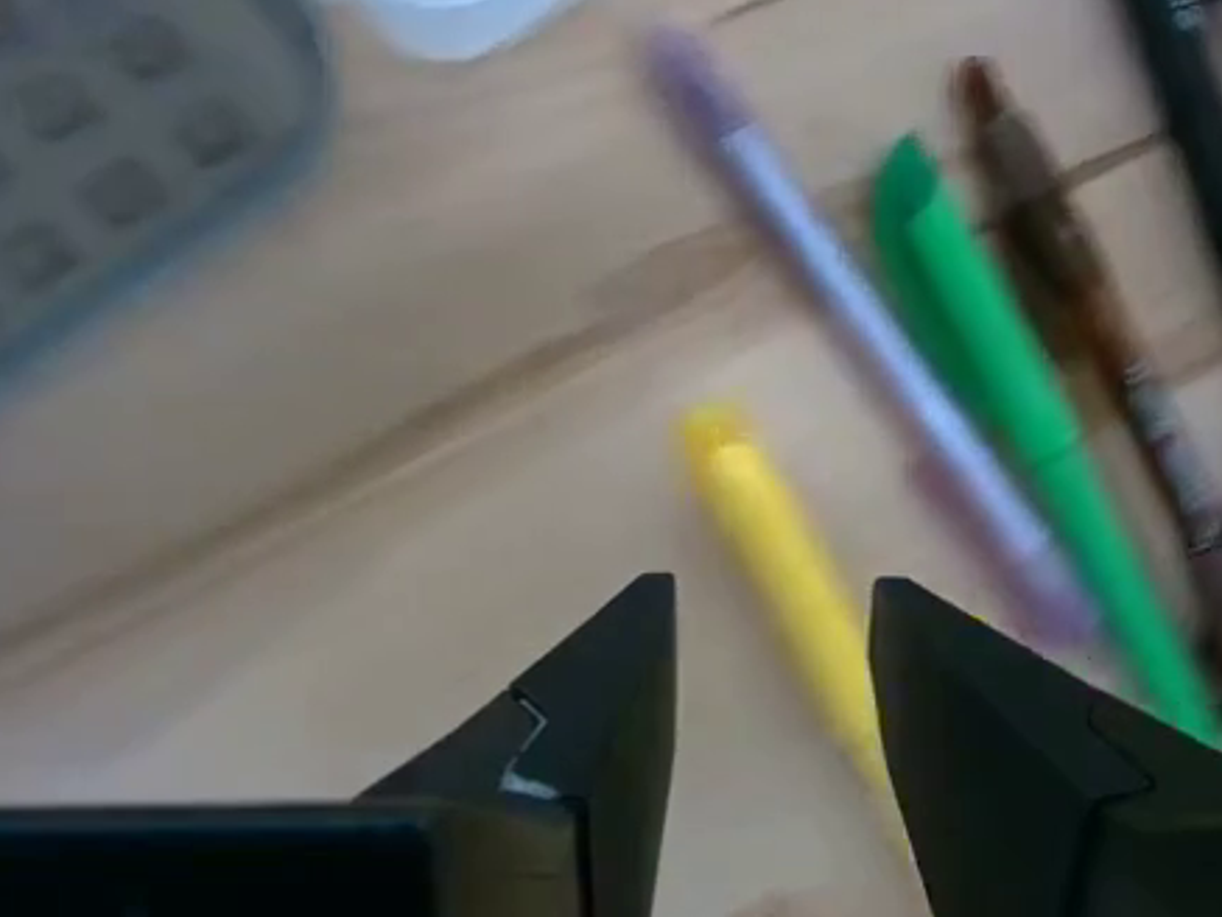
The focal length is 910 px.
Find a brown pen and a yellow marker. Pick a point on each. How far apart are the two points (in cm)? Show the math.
Brown pen: at (1133, 403), depth ≈ 16.6 cm
Yellow marker: at (787, 588), depth ≈ 15.3 cm
Difference across the image ≈ 7.3 cm
Depth difference = 16.6 − 15.3 = 1.3 cm
Straight-line distance = √(difference across the image² + depth difference²) = √(7.3² + 1.3²) = 7.4 cm
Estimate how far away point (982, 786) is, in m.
0.074
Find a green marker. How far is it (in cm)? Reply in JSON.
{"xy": [1019, 403], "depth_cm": 16.0}
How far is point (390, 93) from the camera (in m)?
0.154
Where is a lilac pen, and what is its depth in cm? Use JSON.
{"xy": [868, 342], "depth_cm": 16.1}
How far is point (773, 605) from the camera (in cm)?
15.9
